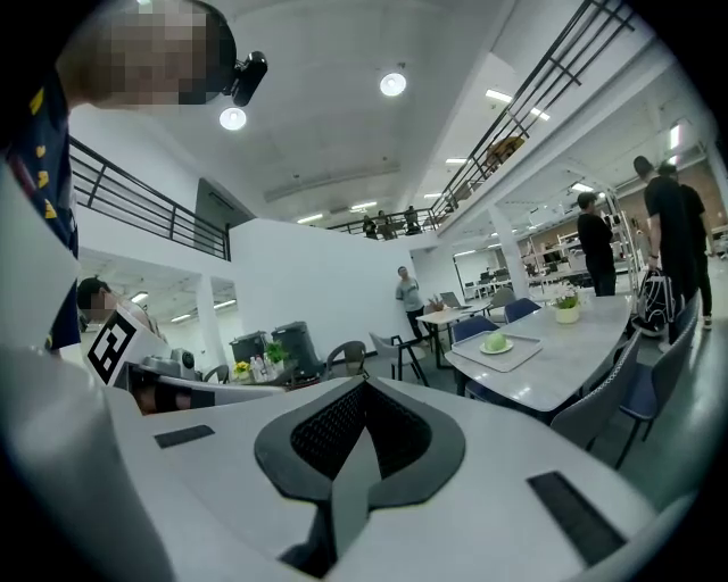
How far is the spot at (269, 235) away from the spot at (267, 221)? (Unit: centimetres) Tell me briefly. Going straight from the spot at (269, 235) to the spot at (267, 221) covers 36.7 centimetres.
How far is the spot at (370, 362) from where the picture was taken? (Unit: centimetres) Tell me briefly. The spot at (370, 362) appears at a camera distance of 317.3 centimetres.
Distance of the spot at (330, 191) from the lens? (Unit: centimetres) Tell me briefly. From the lens, the spot at (330, 191) is about 607.7 centimetres away.
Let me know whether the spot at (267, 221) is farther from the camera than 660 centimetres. No.
